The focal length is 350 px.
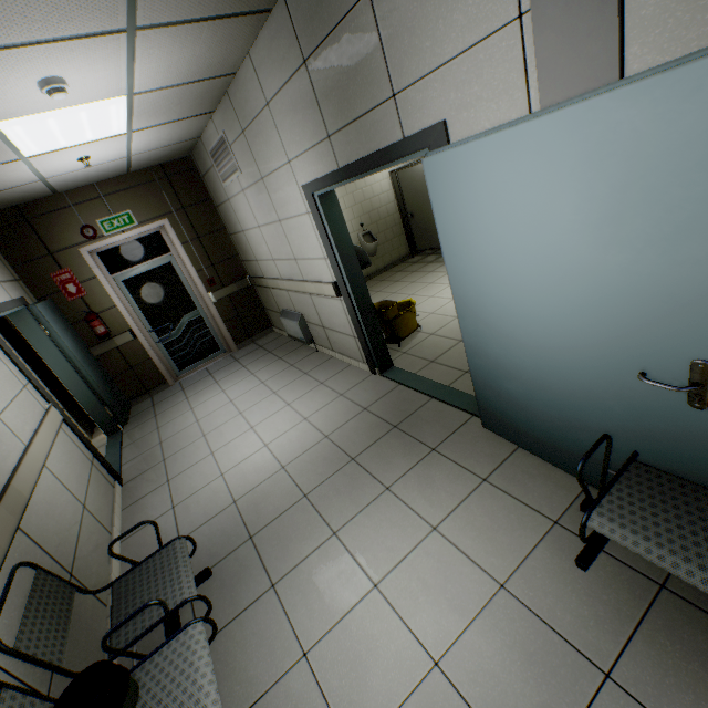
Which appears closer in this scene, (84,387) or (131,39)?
(131,39)

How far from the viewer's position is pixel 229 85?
3.61m

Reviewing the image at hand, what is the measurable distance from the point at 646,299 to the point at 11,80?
3668 millimetres

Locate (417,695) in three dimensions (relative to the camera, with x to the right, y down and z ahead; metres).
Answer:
(0.29, 1.55, 1.61)

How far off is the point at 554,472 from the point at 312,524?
173cm

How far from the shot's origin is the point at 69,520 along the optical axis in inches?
105

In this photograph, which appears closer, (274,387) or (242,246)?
(274,387)

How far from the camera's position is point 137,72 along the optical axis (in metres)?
2.66

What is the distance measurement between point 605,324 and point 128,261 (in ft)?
21.5

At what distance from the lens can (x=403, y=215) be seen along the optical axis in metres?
8.12

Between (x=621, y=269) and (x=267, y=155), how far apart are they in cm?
351

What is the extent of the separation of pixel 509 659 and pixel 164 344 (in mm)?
6446

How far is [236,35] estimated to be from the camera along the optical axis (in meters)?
2.68

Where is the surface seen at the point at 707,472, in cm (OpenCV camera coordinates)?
(151, 51, 151)

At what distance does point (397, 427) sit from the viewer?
3277mm

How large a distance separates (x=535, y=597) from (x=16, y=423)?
148 inches

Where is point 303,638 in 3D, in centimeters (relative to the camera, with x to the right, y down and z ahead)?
(-28, 159, 197)

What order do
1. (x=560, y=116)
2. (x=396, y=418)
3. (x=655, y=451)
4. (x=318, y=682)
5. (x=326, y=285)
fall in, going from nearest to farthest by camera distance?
(x=560, y=116) → (x=655, y=451) → (x=318, y=682) → (x=396, y=418) → (x=326, y=285)

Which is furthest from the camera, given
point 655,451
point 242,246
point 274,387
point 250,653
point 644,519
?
point 242,246

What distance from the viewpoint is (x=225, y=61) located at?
3018 mm

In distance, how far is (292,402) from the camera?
4359 millimetres

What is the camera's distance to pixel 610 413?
1.78m
